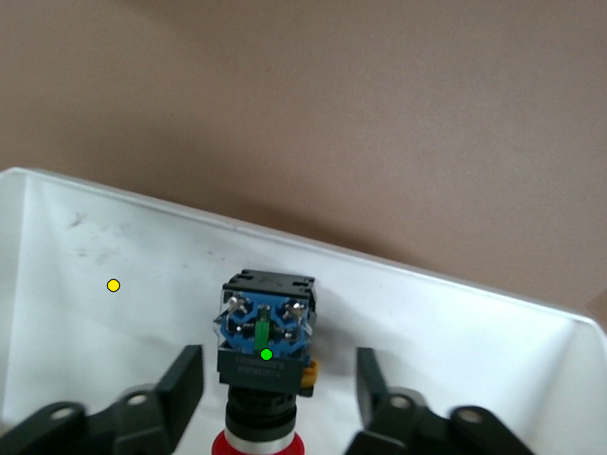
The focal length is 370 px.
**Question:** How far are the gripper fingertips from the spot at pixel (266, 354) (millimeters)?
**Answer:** 17 millimeters.

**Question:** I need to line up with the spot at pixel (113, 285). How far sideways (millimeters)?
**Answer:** Left 88 millimeters.

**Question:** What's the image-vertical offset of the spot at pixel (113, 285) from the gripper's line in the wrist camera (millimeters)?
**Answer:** Up 27 millimeters.

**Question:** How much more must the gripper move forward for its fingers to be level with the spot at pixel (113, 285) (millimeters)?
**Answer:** 28 millimeters.

